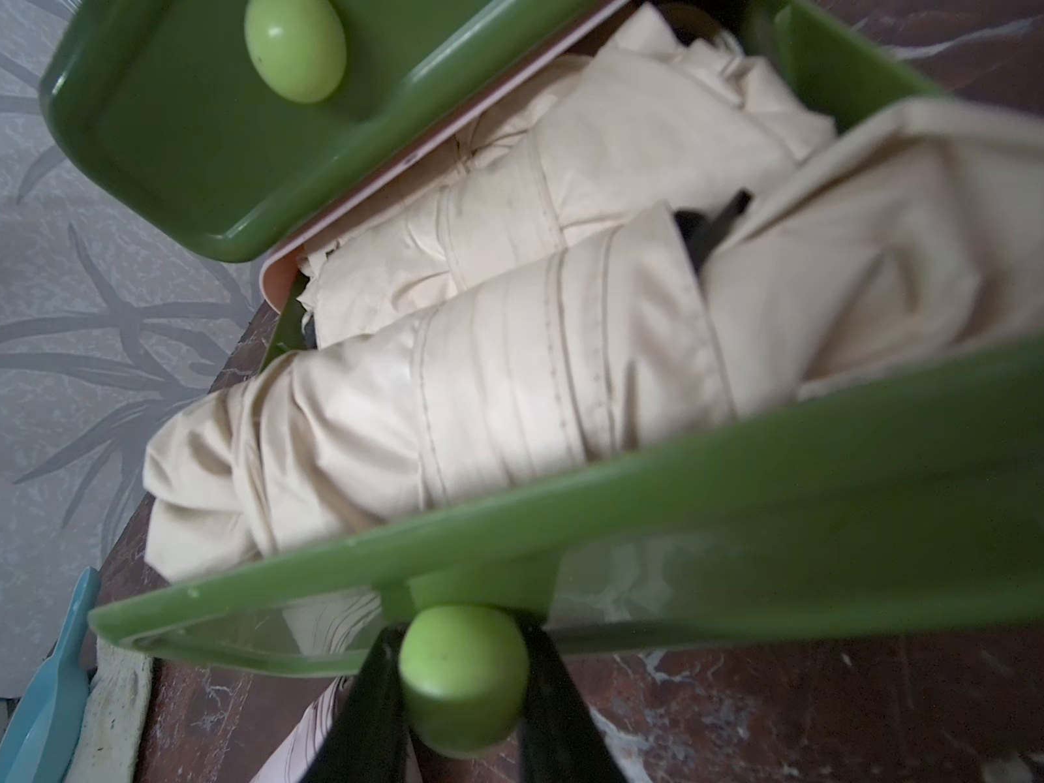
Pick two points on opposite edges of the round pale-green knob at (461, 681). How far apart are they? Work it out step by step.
Physical size ≈ 2.0 cm
Edge pixels: (402, 681), (526, 681)
Size in pixels = 526 - 402 = 124 px
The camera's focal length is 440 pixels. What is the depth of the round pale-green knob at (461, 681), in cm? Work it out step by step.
Depth = focal length * physical size / size in pixels = 440 * 2.0 / 124 = 7.1 cm
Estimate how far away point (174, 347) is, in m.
0.641
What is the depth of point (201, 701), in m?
0.303
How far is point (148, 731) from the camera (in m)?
0.321
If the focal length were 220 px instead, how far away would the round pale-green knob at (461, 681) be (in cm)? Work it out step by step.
Depth = focal length * physical size / size in pixels = 220 * 2.0 / 124 = 3.5 cm
